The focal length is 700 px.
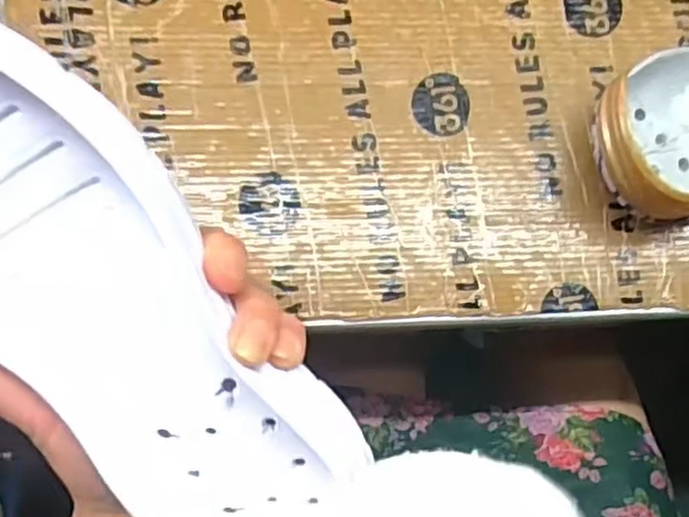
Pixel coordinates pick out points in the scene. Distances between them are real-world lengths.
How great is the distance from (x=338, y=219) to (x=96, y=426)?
0.594 ft

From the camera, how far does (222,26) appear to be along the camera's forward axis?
0.424 metres

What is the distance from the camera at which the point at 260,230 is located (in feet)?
1.323

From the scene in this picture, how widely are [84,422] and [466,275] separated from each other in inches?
8.25

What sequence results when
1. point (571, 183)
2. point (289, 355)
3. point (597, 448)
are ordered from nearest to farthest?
point (289, 355)
point (571, 183)
point (597, 448)

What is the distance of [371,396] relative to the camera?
58.4cm

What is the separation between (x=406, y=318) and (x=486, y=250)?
5.8 centimetres

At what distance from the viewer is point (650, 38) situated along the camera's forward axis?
40.7 centimetres

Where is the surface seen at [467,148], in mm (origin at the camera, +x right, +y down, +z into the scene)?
(72, -59, 403)

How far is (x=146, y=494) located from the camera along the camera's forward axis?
0.872 feet

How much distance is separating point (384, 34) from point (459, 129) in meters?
0.064

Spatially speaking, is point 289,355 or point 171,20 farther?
point 171,20

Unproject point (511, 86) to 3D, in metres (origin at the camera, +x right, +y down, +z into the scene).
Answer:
(0.096, -0.093, 0.407)

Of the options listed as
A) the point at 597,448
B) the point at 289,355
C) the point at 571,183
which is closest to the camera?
the point at 289,355

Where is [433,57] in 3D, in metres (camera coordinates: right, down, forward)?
(0.053, -0.107, 0.412)

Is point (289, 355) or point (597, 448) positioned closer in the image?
point (289, 355)

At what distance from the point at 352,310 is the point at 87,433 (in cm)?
16.5

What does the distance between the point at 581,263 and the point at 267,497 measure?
0.716ft

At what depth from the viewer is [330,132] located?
16.16 inches

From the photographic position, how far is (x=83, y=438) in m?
0.261

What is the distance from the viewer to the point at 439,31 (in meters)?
0.415

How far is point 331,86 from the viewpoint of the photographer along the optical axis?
41.4 centimetres

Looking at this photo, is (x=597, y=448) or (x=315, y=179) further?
(x=597, y=448)
